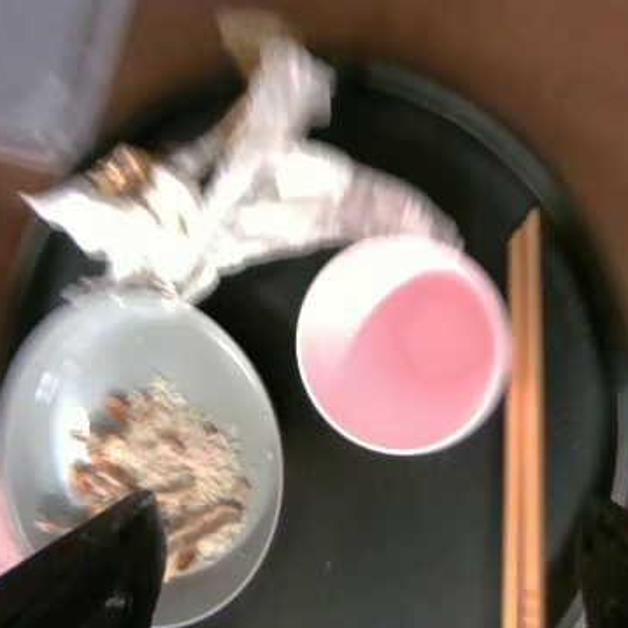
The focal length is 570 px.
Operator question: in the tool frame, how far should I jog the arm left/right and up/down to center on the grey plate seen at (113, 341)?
You'd move 15.1 cm left and 8.2 cm down.
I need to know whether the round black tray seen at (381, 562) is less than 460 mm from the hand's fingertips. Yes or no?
Yes
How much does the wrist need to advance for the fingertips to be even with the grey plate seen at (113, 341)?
22.5 cm more.
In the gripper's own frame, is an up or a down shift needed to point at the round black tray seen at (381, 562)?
Move down.
